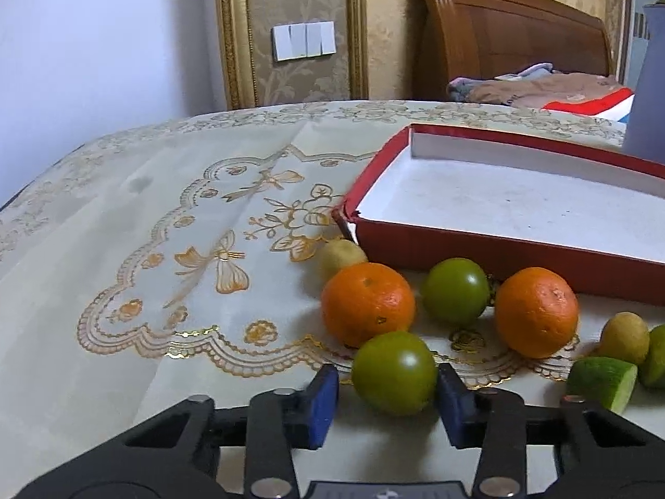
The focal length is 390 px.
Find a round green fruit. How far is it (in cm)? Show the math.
Position in the image: (394, 374)
Edges: (351, 373), (437, 373)
Size in the image = 437 - 351 = 86 px
Physical size: about 3.2 cm
Depth = focal length * physical size / size in the image = 390 * 3.2 / 86 = 14.5 cm
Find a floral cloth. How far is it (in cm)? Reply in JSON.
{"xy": [156, 225], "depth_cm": 28.3}
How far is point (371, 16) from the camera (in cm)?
93.8
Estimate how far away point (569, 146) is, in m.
0.33
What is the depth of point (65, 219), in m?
0.30
